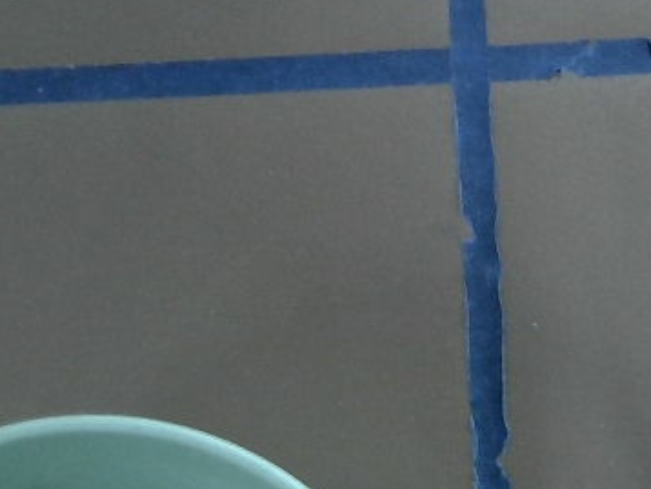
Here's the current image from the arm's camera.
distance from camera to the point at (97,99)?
23.1 centimeters.
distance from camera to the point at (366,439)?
21.0 centimeters.
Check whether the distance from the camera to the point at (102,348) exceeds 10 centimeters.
Yes.
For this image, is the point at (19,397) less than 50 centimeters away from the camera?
Yes.
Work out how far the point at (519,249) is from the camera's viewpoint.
21.4 centimeters.
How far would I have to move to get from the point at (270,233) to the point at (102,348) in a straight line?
5.2 centimeters.
